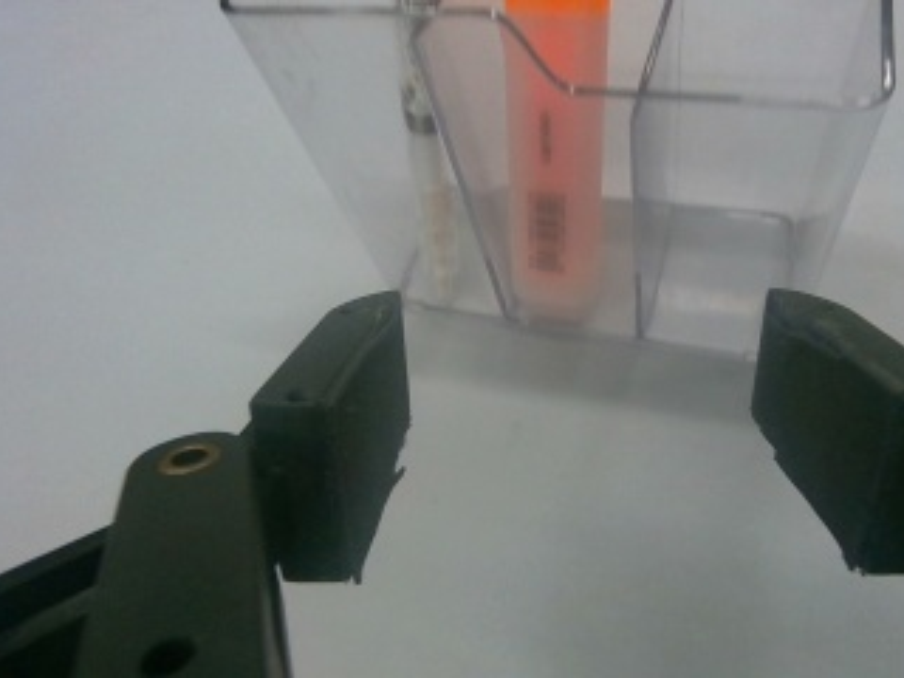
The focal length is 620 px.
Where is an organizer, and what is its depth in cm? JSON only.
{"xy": [704, 199], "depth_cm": 12.7}
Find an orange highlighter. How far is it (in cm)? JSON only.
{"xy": [555, 125], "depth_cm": 12.1}
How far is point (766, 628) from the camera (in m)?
0.138
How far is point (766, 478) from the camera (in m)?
0.156
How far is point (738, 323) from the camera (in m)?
0.166
